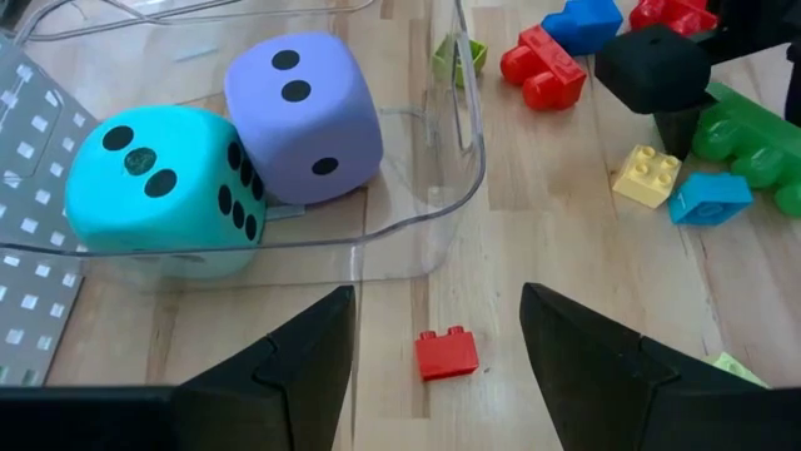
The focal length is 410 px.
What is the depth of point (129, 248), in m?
0.214
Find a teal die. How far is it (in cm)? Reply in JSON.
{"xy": [157, 188], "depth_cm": 20.6}
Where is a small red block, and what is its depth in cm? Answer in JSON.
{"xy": [447, 355], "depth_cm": 21.7}
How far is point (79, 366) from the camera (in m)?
0.251
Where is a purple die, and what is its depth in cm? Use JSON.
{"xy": [303, 115], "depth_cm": 22.5}
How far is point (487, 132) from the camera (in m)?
0.318
